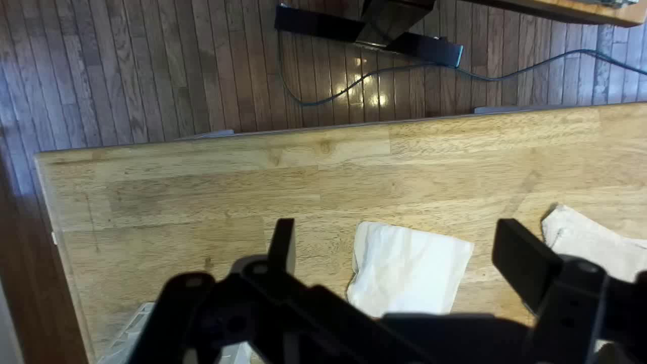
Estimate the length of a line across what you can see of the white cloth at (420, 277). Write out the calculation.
True size ≈ 15.7 cm
Edges: (352, 265), (458, 285)
Apparent size = √((458 - 352)² + (285 - 265)²) = 108 px
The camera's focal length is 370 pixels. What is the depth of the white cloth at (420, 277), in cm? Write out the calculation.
Distance from the camera = focal length × true size / apparent size = 370 × 15.7 / 108 = 53.8 cm
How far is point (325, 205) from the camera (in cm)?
51.1
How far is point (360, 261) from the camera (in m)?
0.520
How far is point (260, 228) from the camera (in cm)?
51.6
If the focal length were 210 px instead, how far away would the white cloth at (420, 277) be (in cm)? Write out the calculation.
Distance from the camera = focal length × true size / apparent size = 210 × 15.7 / 108 = 30.5 cm
